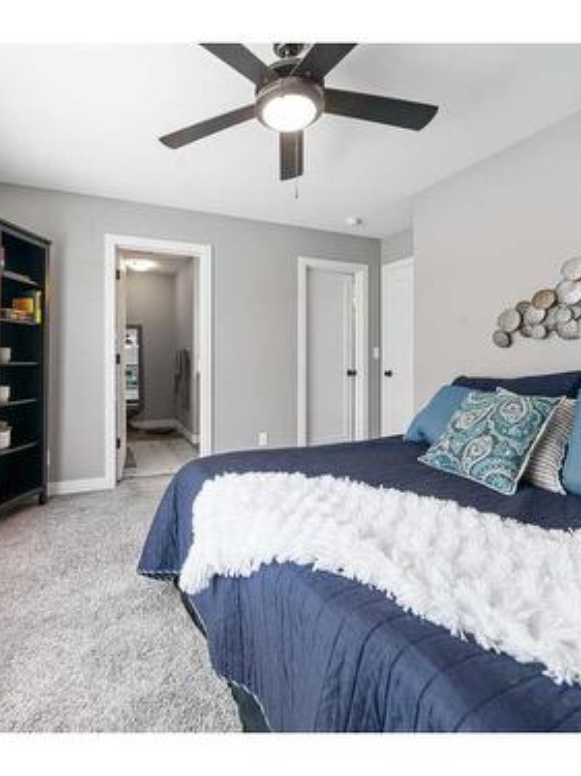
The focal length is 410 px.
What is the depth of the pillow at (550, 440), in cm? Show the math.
Edges: (562, 398), (551, 492)
True span ≈ 34.6 cm
Apparent span = √((562 − 551)² + (492 − 398)²) = 95 px
Depth = focal length × true span / apparent span = 410 × 34.6 / 95 = 149.3 cm
